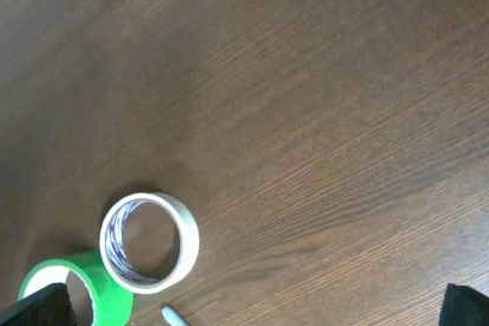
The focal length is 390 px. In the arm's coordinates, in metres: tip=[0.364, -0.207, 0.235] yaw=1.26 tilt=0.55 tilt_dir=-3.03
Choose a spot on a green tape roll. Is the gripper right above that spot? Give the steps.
Green tape roll: at (110, 295)
Spot straight below the gripper: (332, 222)
Error right in the image: about -0.195 m
Error up in the image: about -0.069 m
Image right, in the arm's axes = (cos(yaw), sin(yaw)) = (cos(1.26), sin(1.26)) = (0.306, 0.952)
Image up, in the arm's axes = (-sin(yaw), cos(yaw)) = (-0.952, 0.306)
Move = error right * image right + error up * image up = -0.195 * (0.306, 0.952) + (-0.069) * (-0.952, 0.306) = (0.006, -0.207) m
Target = tip + move = (0.364, -0.207) + (0.006, -0.207) = (0.370, -0.414) m
Distance to move = sqrt(0.006^2 + (-0.207)^2) = 0.207 m
Lined up (within 0.02 m)? 0.207 >= 0.02, so no
